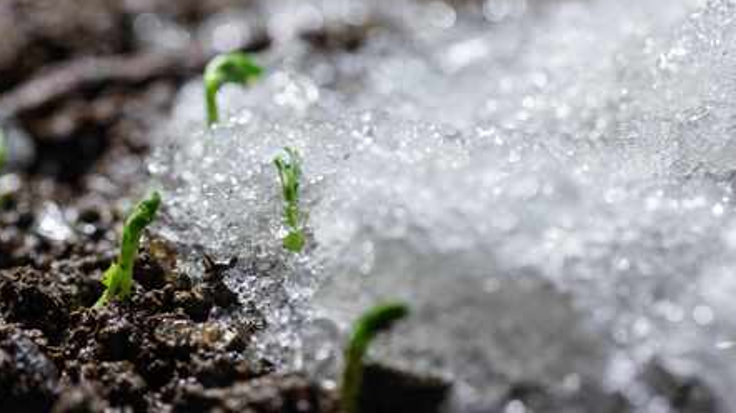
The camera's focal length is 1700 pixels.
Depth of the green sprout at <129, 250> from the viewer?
36.5 cm.
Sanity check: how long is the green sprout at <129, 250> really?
2.6 cm.
